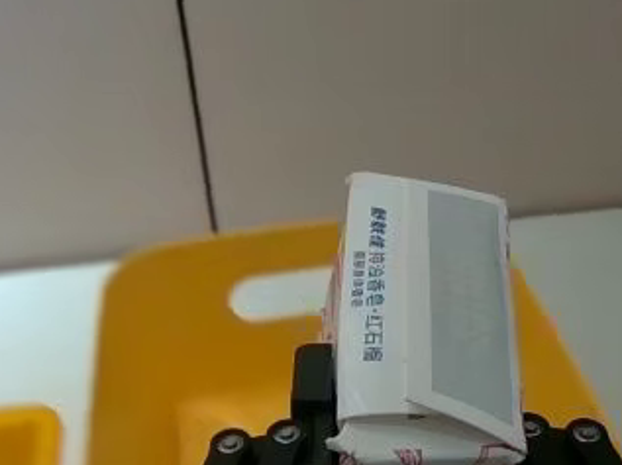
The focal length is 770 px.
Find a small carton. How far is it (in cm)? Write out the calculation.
Position in the image: (428, 442)
Endpoints: (335, 355), (517, 368)
Size in pixels = sqrt((517 - 335)^2 + (368 - 355)^2) = 182 px
Actual size ≈ 3.5 cm
Depth = focal length * actual size / size in pixels = 770 * 3.5 / 182 = 14.8 cm
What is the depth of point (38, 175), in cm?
46.3
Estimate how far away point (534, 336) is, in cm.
36.6
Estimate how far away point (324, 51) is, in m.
0.437
